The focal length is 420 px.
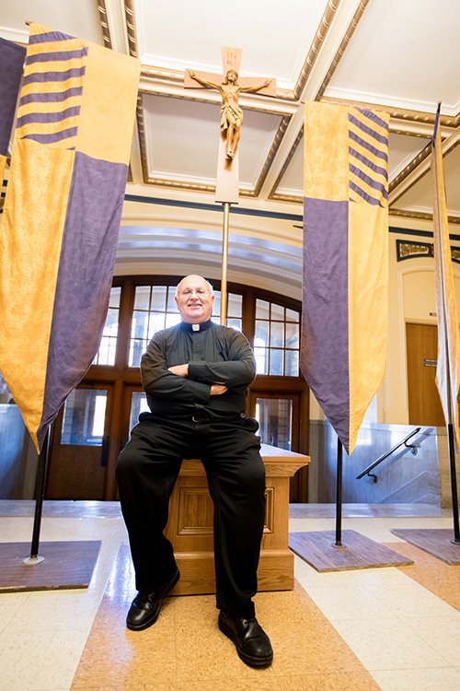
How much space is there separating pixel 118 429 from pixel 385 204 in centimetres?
481

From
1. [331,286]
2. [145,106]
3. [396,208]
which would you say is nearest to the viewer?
[331,286]

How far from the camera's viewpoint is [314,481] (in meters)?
6.32

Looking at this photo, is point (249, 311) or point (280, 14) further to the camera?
point (249, 311)

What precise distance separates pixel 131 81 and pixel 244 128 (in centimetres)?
191

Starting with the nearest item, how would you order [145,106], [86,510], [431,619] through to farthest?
[431,619], [86,510], [145,106]

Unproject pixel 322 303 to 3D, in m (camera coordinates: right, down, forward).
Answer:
(0.52, -0.23, 2.32)

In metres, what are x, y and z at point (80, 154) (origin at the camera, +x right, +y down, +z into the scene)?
(-0.75, -0.96, 2.08)

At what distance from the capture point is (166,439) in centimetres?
159

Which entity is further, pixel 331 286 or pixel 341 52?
pixel 341 52

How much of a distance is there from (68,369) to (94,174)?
0.99 m

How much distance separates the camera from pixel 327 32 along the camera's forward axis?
2959 mm

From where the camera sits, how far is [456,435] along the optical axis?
239 cm

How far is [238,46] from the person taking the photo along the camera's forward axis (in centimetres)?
317

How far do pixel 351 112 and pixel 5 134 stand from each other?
196cm

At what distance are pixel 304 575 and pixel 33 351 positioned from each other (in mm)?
1598

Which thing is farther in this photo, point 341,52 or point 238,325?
point 238,325

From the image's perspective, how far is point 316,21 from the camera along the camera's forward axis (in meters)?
2.94

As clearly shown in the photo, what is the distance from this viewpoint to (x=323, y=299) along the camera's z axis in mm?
2324

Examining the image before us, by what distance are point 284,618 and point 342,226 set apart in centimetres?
196

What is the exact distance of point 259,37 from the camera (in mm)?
3088

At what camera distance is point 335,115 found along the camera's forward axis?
2.49 metres

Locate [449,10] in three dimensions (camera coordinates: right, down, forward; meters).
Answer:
(1.49, -2.27, 2.82)
